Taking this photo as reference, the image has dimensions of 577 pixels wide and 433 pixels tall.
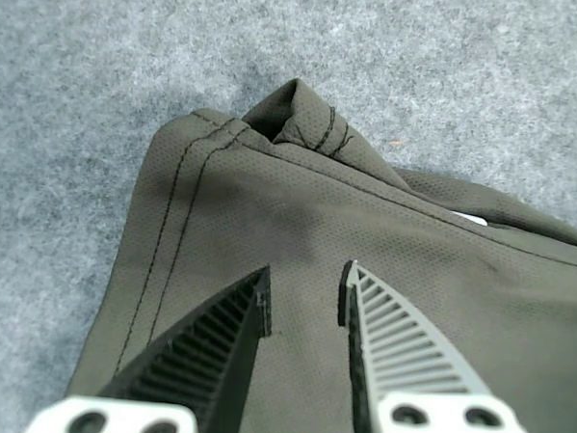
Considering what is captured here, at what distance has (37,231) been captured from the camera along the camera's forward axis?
147 millimetres

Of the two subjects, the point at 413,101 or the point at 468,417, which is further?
the point at 413,101

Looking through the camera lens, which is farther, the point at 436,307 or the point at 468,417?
the point at 436,307

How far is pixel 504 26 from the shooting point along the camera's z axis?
16.2 centimetres

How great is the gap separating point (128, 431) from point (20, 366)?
0.100m

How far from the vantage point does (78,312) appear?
5.81 inches

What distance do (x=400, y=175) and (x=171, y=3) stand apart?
3.86 inches

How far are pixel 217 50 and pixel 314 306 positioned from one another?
9.3 cm

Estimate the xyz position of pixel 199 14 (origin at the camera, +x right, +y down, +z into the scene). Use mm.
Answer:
(-30, -68, 149)

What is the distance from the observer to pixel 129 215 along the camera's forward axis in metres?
0.145

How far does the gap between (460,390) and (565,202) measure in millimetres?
118

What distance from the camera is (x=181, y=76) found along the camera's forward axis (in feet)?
0.487

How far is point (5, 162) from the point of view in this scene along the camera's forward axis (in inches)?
5.71

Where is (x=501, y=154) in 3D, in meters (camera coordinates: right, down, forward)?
(0.079, -0.023, 0.162)

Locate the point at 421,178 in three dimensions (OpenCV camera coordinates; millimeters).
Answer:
(48, -13, 157)

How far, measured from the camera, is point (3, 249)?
146 mm

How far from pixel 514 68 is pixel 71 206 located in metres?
0.165

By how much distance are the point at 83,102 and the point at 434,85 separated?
4.82 inches

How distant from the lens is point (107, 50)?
146 millimetres

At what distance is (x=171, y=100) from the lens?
148 millimetres

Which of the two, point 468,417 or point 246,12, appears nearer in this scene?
point 468,417
